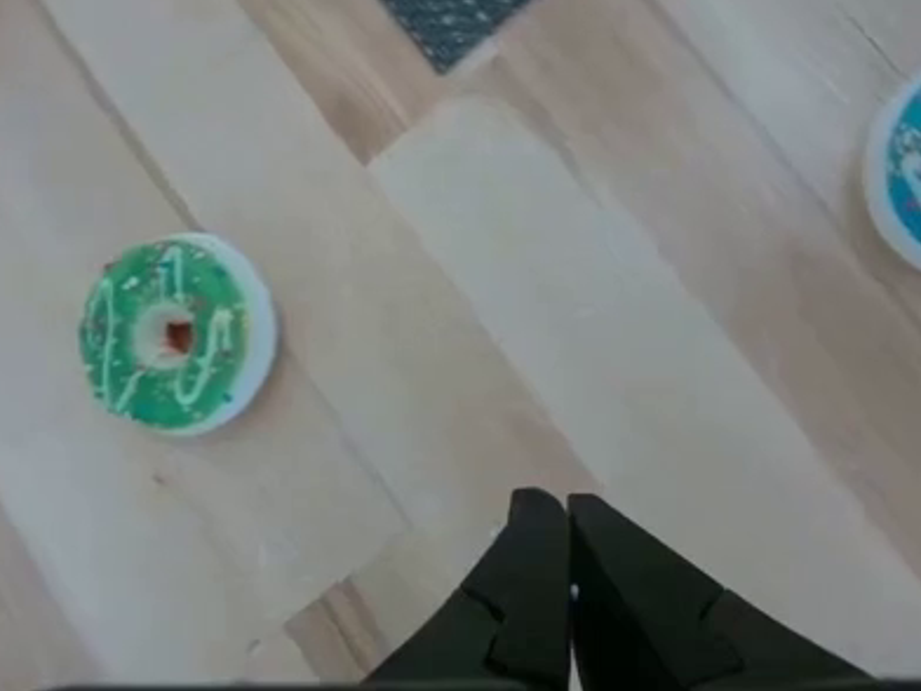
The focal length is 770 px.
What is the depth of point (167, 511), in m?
0.200
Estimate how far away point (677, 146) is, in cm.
17.7
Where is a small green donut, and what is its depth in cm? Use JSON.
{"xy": [177, 318], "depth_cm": 18.2}
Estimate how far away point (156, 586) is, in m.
0.200
